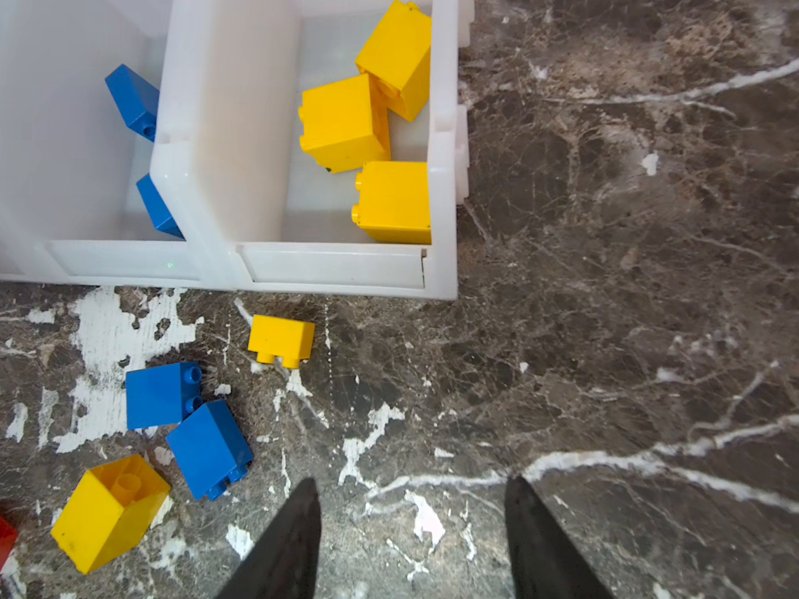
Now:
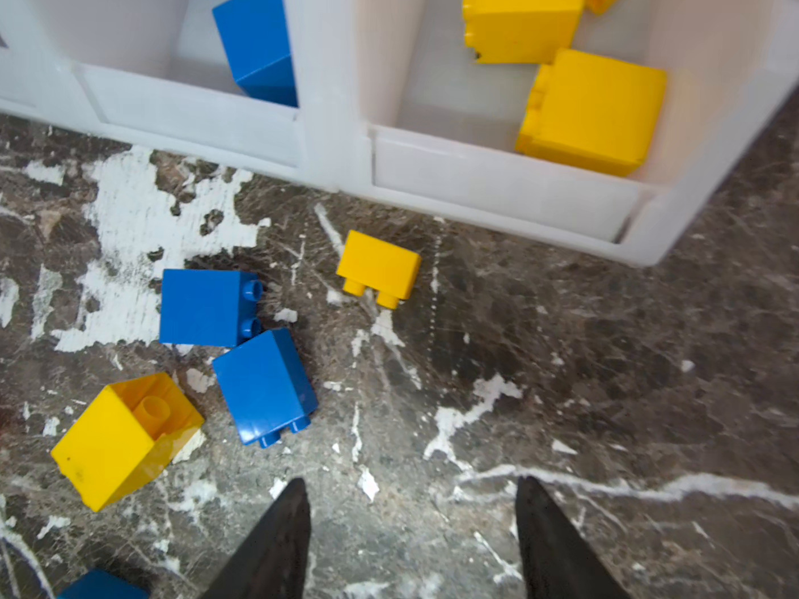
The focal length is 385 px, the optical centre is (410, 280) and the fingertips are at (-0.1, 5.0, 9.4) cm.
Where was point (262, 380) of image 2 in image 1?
[202, 444]
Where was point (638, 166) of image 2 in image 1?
[431, 230]
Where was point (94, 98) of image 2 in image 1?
[61, 261]
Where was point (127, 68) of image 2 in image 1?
[79, 236]
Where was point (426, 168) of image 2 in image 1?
[286, 263]
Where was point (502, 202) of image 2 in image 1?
[344, 276]
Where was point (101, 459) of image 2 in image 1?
[86, 530]
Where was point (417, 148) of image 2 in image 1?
[273, 252]
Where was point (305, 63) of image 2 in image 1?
[181, 217]
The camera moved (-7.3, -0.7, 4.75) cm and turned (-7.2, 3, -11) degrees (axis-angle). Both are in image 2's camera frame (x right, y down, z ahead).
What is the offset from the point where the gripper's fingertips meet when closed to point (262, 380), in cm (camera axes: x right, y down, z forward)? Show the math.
Match in image 1: (202, 444)
Lens distortion: small
With the camera's turn undone = (202, 444) rotated by (7.2, -3, 11) degrees = (161, 350)
Disparity in x = 161 - 262 = -101 px
Pixels from centre = 161 - 410 = -249 px
Depth = (focal length * move right - pixels from centre * move ahead) / disparity = (385 * (-7.3) - (-249) * 4.75) / (-101) = (-2810.5 - (-1182.75)) / (-101) = -1627.75 / (-101) = 16.1 cm
Right of the camera ≈ -6.2 cm
Down from the camera ≈ 3.9 cm
From the fingertips = (right, down, depth) - fingertips = (-6.2, 3.9, 16.1) - (-0.1, 5.0, 9.4) = (-6.1, -1.1, 6.7) cm
If I closed now, would that point be between the fingertips? no
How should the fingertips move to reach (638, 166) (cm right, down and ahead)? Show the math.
Match in image 1: (431, 230)
Lens distortion: small
With the camera's turn undone = (431, 230) rotated by (7.2, -3, 11) degrees = (425, 183)
Disparity in x = 425 - 638 = -213 px
Pixels from centre = 425 - 410 = 15 px
Depth = (focal length * move right - pixels from centre * move ahead) / disparity = (385 * (-7.3) - 15 * 4.75) / (-213) = (-2810.5 - 71.25) / (-213) = -2881.75 / (-213) = 13.5 cm
Right of the camera ≈ 8.0 cm
Down from the camera ≈ -3.8 cm
From the fingertips = (right, down, depth) - fingertips = (8.0, -3.8, 13.5) - (-0.1, 5.0, 9.4) = (8.1, -8.8, 4.1) cm
If I closed now, would that point be between the fingertips? no
